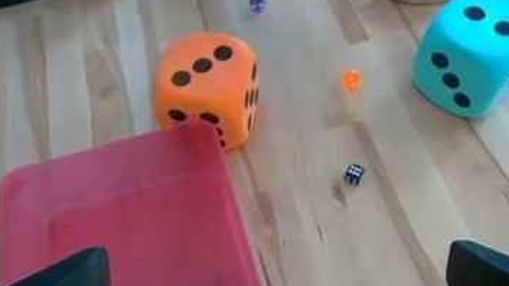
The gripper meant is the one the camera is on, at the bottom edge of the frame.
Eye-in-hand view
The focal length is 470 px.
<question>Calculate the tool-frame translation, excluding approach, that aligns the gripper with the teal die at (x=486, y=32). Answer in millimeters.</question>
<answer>Right 191 mm / up 44 mm.</answer>
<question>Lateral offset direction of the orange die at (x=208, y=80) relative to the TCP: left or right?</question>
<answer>Left.</answer>
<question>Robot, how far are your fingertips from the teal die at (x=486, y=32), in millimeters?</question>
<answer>372 mm.</answer>
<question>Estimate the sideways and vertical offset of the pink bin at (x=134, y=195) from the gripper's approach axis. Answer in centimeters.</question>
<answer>Left 11.4 cm / down 10.2 cm.</answer>
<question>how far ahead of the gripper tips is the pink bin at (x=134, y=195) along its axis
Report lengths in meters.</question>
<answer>0.316 m.</answer>
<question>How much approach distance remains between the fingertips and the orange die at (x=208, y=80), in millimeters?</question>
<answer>308 mm.</answer>
